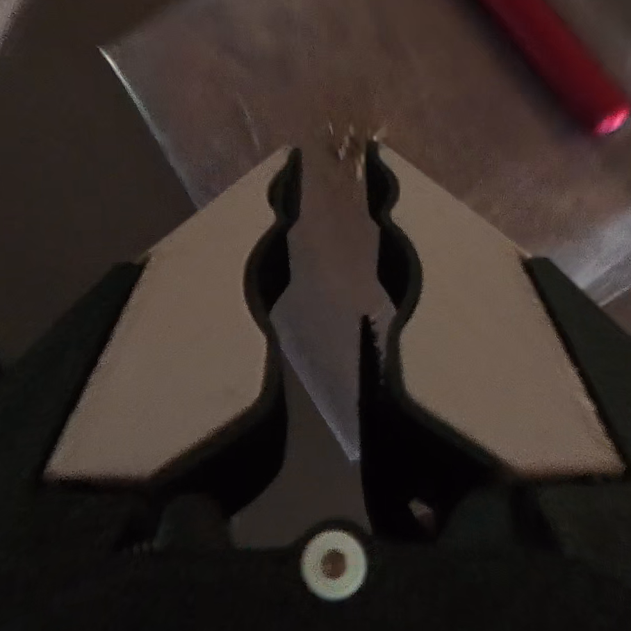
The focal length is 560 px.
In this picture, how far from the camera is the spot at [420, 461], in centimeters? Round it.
8

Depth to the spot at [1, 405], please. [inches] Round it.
3

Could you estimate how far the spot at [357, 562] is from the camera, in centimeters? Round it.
6

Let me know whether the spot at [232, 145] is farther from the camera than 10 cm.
yep

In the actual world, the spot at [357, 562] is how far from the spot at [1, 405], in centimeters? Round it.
5

